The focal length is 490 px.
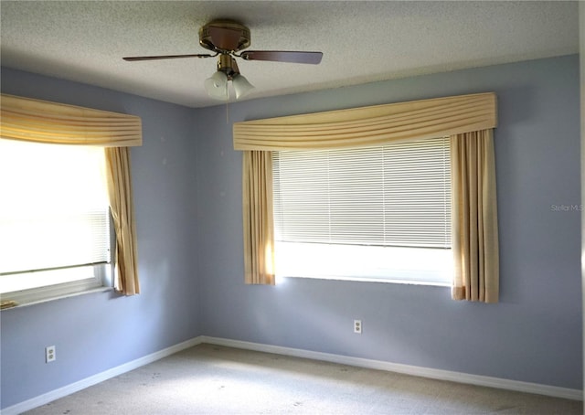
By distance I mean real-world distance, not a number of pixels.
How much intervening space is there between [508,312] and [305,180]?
202 cm

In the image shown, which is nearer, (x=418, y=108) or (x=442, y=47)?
(x=442, y=47)

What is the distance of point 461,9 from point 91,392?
3691mm

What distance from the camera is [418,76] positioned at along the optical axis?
13.1ft

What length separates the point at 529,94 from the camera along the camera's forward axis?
11.7 ft

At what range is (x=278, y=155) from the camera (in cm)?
467

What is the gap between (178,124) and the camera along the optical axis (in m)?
4.93

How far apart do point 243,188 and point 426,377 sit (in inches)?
91.6

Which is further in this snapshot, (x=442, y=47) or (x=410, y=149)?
(x=410, y=149)

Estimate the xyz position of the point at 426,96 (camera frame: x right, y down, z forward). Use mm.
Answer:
(1080, -896, 3969)

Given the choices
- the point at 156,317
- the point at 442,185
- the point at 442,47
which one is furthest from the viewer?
the point at 156,317

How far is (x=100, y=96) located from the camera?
4.14m

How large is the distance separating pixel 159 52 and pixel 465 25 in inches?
75.6

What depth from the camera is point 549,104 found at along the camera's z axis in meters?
3.51

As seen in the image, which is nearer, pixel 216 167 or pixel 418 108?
pixel 418 108

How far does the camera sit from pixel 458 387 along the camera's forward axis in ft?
12.4

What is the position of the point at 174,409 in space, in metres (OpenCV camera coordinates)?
(-0.84, 1.42, 3.47)

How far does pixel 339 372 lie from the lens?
4137 mm

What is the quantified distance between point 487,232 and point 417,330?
101 cm

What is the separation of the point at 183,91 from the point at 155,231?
133 centimetres

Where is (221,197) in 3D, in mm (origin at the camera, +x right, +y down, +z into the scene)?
(-720, -98, 5000)

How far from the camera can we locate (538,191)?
11.7 feet

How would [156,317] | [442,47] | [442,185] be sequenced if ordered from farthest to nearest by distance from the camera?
[156,317], [442,185], [442,47]
